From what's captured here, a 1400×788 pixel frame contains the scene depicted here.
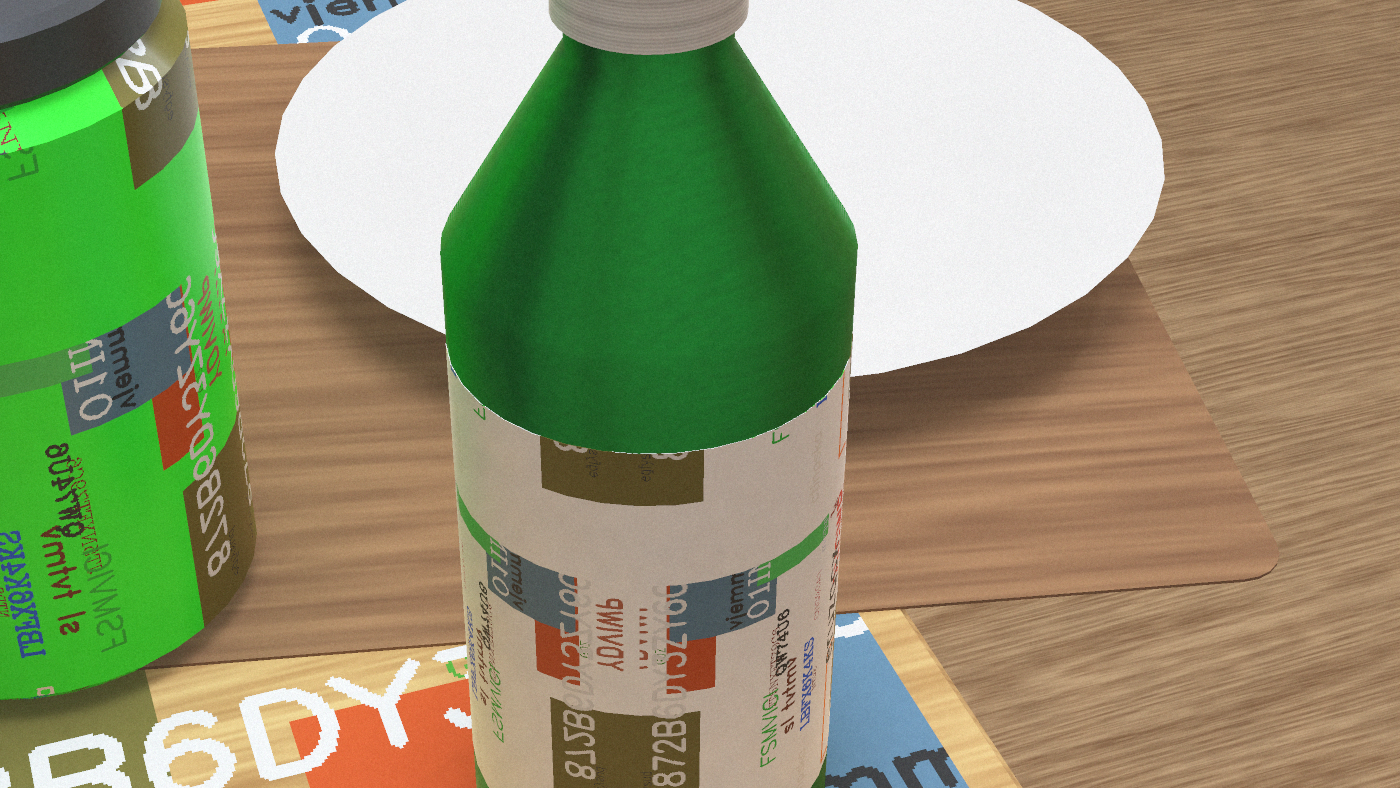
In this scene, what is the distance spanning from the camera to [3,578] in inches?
16.76

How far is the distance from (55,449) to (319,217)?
0.156 m

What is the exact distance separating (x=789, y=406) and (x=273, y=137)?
32.0 centimetres

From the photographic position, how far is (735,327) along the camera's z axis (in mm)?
339

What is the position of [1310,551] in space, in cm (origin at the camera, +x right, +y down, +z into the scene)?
(41.3, 10.7, 153.3)

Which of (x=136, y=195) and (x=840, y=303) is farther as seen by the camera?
(x=136, y=195)

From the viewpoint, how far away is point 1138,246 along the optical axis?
1841 millimetres

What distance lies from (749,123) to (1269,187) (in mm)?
1654

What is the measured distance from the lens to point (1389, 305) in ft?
5.825

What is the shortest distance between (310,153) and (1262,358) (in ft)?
4.094

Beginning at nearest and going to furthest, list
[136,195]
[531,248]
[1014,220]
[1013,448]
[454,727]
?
[531,248]
[136,195]
[454,727]
[1013,448]
[1014,220]

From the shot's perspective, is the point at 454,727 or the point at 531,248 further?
the point at 454,727

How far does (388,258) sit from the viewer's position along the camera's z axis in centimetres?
55.3

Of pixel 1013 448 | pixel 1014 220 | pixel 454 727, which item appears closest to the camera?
pixel 454 727

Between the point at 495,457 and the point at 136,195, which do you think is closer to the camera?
the point at 495,457

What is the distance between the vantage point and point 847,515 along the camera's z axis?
501 millimetres

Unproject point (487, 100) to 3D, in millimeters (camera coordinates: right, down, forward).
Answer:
(-60, -82, 635)

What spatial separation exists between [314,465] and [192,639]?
0.061 metres

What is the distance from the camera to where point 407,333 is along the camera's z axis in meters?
0.557

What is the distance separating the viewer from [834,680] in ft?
1.509

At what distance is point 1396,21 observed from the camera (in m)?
2.170

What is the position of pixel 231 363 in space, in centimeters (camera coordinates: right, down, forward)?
(-9.4, -0.6, 45.5)

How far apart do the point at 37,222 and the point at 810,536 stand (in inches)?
5.61
